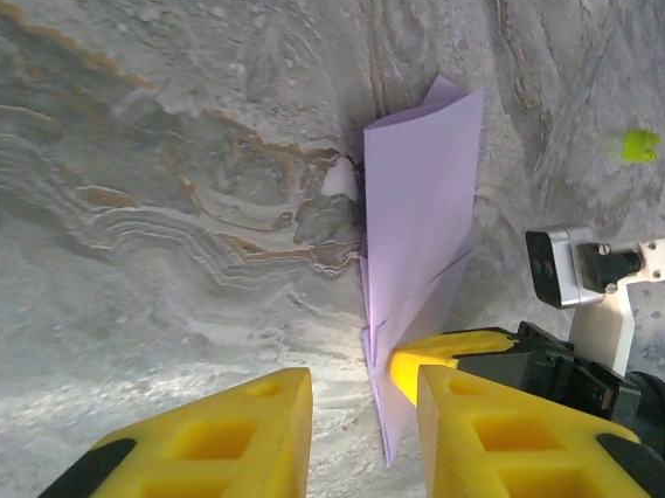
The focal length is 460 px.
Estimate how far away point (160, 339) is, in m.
0.156
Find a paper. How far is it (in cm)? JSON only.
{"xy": [425, 205], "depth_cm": 23.9}
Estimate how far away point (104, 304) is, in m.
0.141
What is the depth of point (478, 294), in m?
0.307
